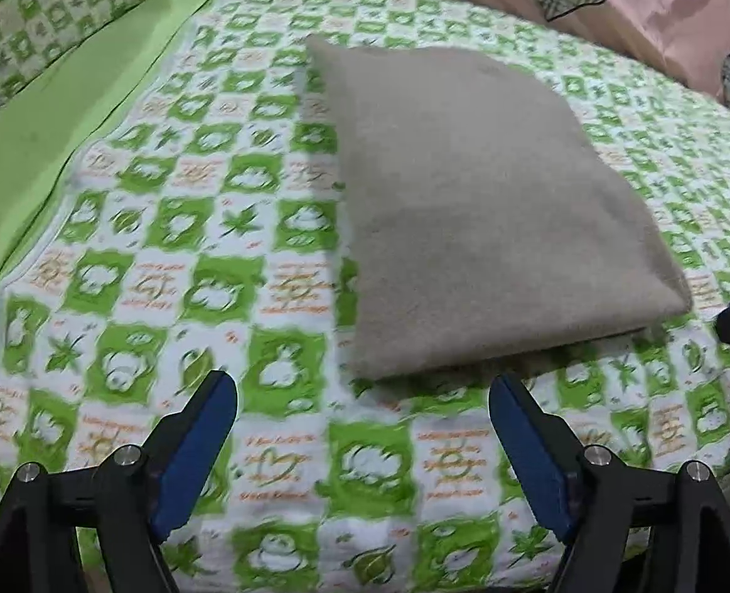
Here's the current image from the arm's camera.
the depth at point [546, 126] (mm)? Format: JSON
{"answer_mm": 233}
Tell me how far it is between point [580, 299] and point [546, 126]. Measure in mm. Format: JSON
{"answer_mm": 134}
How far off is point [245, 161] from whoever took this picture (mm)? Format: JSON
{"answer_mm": 254}
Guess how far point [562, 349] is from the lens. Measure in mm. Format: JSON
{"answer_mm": 197}
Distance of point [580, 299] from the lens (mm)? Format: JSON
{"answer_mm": 178}
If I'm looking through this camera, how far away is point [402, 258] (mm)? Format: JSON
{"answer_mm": 170}
